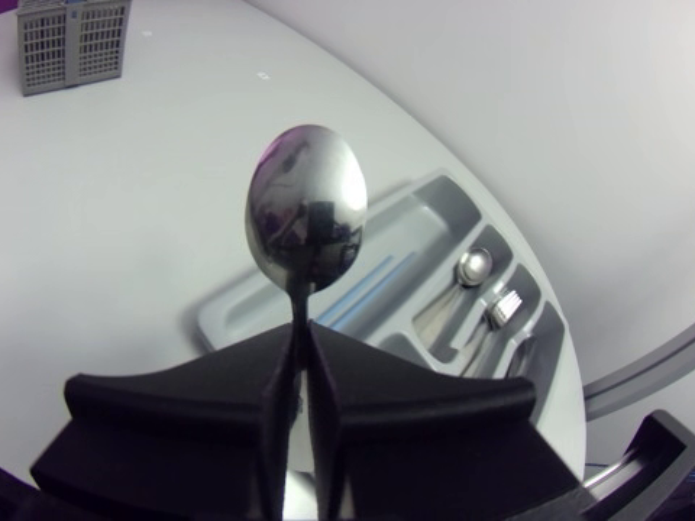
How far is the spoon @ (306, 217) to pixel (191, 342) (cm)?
17.8 centimeters

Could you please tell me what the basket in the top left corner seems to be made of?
It seems to be made of grey plastic.

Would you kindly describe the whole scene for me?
A dark gripper reaches in from the bottom of the view, holding a shiny spoon above a pale, rounded surface. Beneath it is a grey divided tray with cutlery and some blue stick-like items in its compartments. A grey basket with a grid of openings stands in the top left corner.

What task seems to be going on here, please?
It looks like cutlery is being sorted into or taken out of a divided tray.

